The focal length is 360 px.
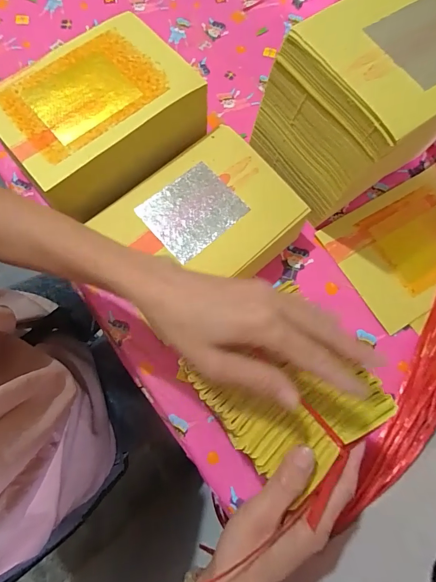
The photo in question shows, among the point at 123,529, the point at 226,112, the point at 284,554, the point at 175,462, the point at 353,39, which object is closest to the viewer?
the point at 284,554

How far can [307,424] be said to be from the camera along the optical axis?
11.57 inches

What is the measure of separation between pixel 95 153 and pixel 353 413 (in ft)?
1.141

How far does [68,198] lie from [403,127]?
0.340 metres

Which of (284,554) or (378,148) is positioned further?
(378,148)

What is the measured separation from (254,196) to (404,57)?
0.663 feet

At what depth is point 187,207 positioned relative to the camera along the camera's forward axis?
0.425m

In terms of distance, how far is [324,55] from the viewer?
1.101 feet

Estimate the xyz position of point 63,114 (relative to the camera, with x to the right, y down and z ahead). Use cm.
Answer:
(-17.3, -19.8, 37.8)

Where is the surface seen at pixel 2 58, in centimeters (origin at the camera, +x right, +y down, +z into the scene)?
(-34.6, -37.3, 52.8)

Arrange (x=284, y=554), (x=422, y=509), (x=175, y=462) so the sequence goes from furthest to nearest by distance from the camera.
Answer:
(x=175, y=462), (x=422, y=509), (x=284, y=554)

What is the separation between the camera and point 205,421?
1.432 feet

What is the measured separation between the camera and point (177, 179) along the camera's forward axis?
43.2 cm

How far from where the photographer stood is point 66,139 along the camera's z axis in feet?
1.212

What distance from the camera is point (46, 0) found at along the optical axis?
56.7 cm

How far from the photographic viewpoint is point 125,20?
0.420 meters

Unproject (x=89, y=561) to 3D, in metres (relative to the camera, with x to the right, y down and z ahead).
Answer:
(-0.349, 0.717, 1.010)

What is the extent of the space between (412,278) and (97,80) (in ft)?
1.539

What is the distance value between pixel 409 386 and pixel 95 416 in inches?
15.75

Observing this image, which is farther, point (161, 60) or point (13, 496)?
point (161, 60)

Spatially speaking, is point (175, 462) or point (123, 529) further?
point (175, 462)

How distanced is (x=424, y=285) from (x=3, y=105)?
56.1 cm

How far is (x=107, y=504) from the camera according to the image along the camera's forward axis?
1158mm
